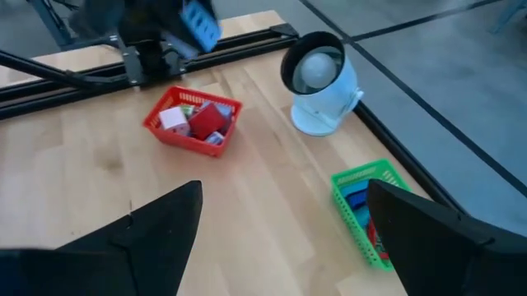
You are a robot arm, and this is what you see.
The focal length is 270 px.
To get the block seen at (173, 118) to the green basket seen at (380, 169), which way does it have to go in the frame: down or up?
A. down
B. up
A

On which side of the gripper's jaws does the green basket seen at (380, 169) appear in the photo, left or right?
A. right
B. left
A

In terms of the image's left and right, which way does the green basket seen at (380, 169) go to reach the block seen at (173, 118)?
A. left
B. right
A

